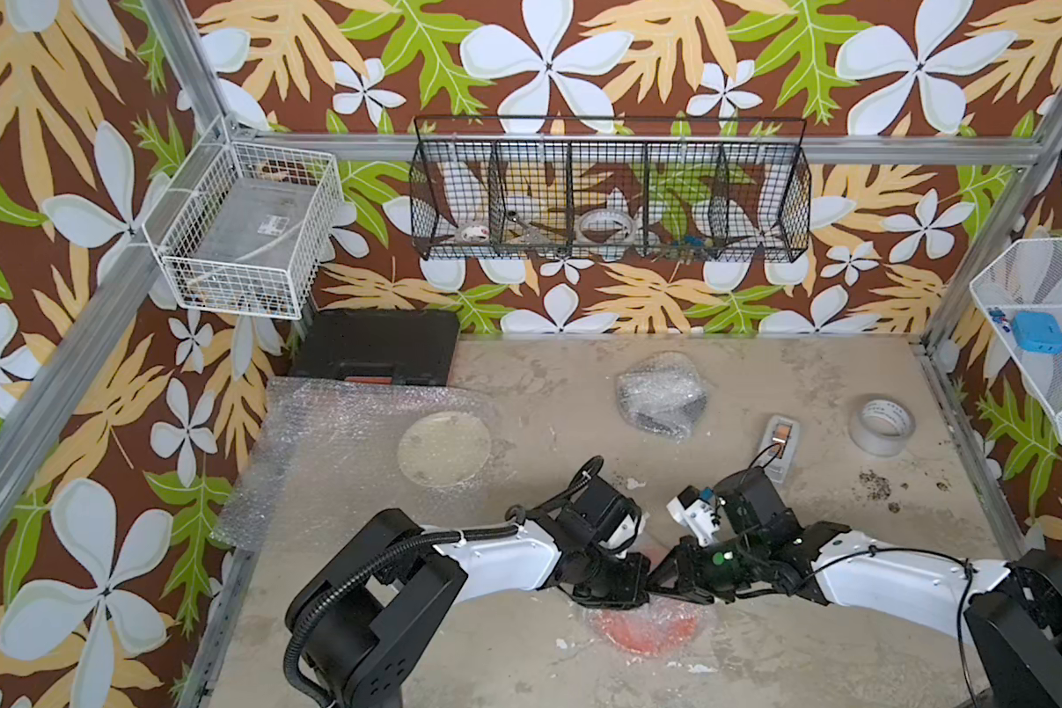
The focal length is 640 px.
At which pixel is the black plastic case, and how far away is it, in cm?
(395, 346), 121.0 cm
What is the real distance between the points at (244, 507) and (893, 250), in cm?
114.1
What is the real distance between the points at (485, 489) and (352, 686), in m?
0.550
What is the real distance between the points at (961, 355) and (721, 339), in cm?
44.0
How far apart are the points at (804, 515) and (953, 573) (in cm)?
47.2
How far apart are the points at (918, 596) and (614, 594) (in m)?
0.379
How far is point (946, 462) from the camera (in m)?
1.057
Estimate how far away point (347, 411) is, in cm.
108.6
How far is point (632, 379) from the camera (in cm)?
112.1
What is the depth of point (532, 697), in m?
0.829
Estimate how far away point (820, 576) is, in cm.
63.9
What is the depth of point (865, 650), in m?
0.869
